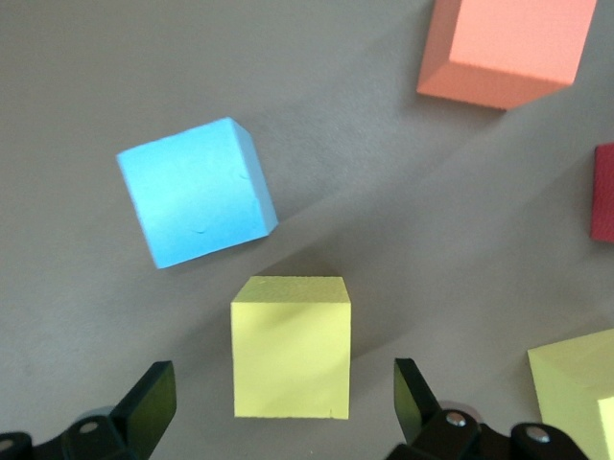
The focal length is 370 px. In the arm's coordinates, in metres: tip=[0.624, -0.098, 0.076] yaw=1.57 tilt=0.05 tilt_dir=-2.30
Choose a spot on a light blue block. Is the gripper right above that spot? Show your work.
Light blue block: pixel (197, 192)
Spot straight below the gripper: (289, 344)
Error right in the image: about -0.044 m
Error up in the image: about 0.078 m
Image right, in the arm's axes = (cos(yaw), sin(yaw)) = (cos(1.57), sin(1.57)) = (0.001, 1.000)
Image up, in the arm's axes = (-sin(yaw), cos(yaw)) = (-1.000, 0.001)
Move = error right * image right + error up * image up = -0.044 * (0.001, 1.000) + 0.078 * (-1.000, 0.001) = (-0.078, -0.044) m
Target = tip + move = (0.624, -0.098) + (-0.078, -0.044) = (0.546, -0.142) m
Distance to move = sqrt((-0.078)^2 + (-0.044)^2) = 0.090 m
Lined up (within 0.02 m)? 0.090 >= 0.02, so no
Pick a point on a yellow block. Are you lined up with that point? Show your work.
Yellow block: pixel (290, 346)
Spot straight below the gripper: (289, 344)
Error right in the image: about 0.000 m
Error up in the image: about -0.001 m
Image right, in the arm's axes = (cos(yaw), sin(yaw)) = (cos(1.57), sin(1.57)) = (0.001, 1.000)
Image up, in the arm's axes = (-sin(yaw), cos(yaw)) = (-1.000, 0.001)
Move = error right * image right + error up * image up = 0.000 * (0.001, 1.000) + (-0.001) * (-1.000, 0.001) = (0.001, 0.000) m
Target = tip + move = (0.624, -0.098) + (0.001, 0.000) = (0.625, -0.098) m
Distance to move = sqrt(0.001^2 + 0.000^2) = 0.001 m
Lined up (within 0.02 m)? 0.001 < 0.02, so yes
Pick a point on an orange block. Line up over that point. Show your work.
Orange block: pixel (508, 49)
Spot straight below the gripper: (289, 344)
Error right in the image: about 0.104 m
Error up in the image: about 0.141 m
Image right, in the arm's axes = (cos(yaw), sin(yaw)) = (cos(1.57), sin(1.57)) = (0.001, 1.000)
Image up, in the arm's axes = (-sin(yaw), cos(yaw)) = (-1.000, 0.001)
Move = error right * image right + error up * image up = 0.104 * (0.001, 1.000) + 0.141 * (-1.000, 0.001) = (-0.141, 0.104) m
Target = tip + move = (0.624, -0.098) + (-0.141, 0.104) = (0.483, 0.006) m
Distance to move = sqrt((-0.141)^2 + 0.104^2) = 0.175 m
Lined up to begin with (within 0.02 m)? 0.175 >= 0.02, so no
